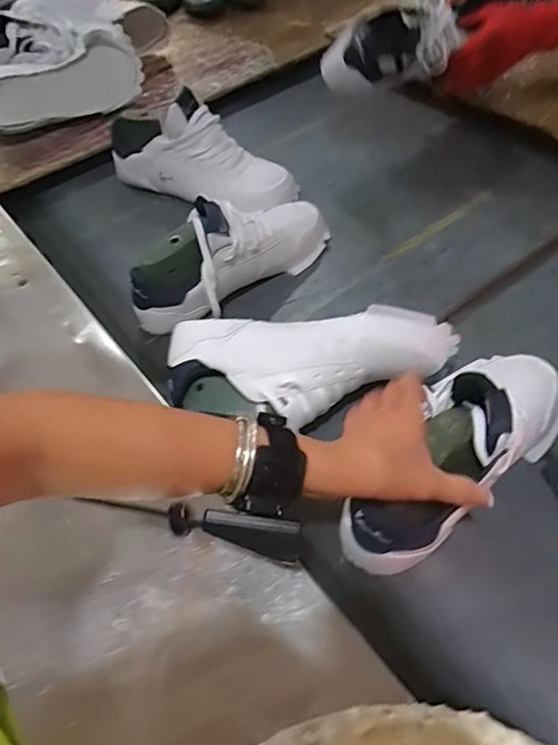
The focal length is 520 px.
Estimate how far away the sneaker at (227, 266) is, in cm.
65.5
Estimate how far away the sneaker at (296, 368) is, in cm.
53.7
